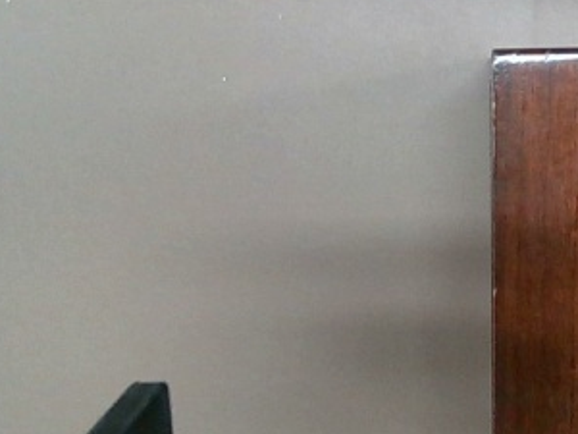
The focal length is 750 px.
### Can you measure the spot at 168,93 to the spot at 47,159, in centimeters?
11 cm.

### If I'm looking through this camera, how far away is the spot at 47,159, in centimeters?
63 cm.

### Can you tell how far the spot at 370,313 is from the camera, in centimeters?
58 cm.

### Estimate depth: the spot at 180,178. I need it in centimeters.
60 cm.

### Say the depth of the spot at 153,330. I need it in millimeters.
631 mm.

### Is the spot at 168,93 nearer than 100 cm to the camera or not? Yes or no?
Yes.

